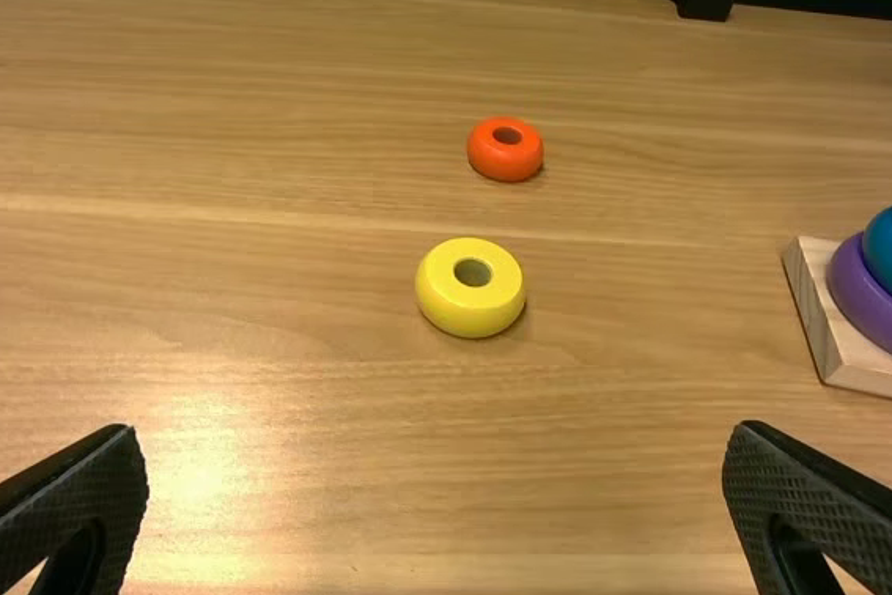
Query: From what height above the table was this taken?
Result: 208 mm
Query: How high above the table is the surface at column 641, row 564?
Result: 0 mm
